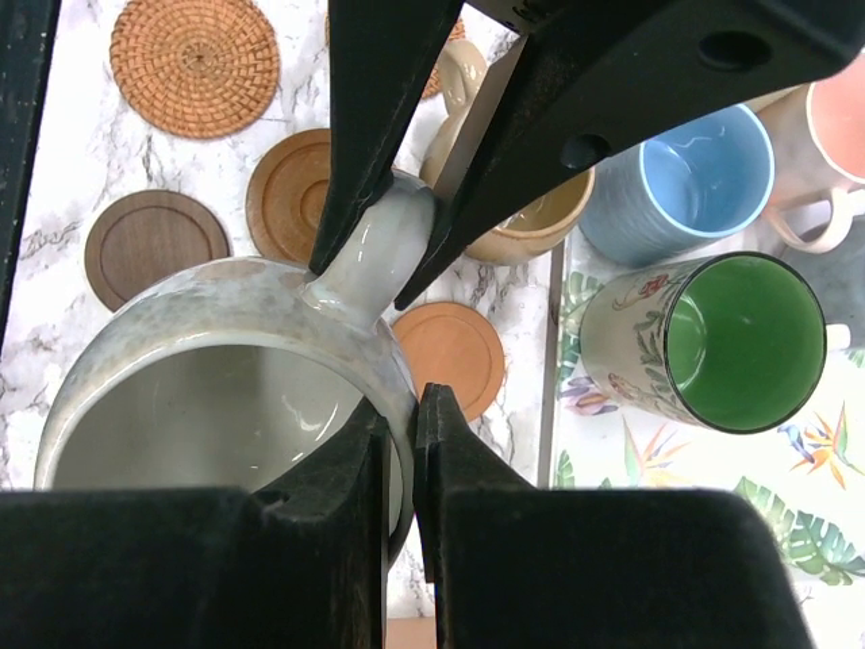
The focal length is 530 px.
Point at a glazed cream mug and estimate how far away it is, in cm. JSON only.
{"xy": [226, 372], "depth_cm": 16.4}
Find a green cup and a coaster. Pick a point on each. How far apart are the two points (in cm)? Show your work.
Green cup: at (717, 344), depth ≈ 38.4 cm
Coaster: at (193, 61), depth ≈ 35.3 cm
Offset across the image ≈ 41.3 cm
Depth offset = 38.4 - 35.3 = 3.1 cm
Distance = √(offset across the image² + depth offset²) = √(41.3² + 3.1²) = 41.4 cm
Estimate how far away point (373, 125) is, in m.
0.099
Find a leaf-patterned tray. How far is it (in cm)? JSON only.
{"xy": [800, 472], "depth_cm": 42.4}
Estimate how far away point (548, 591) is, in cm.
3.1
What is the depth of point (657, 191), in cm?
39.4
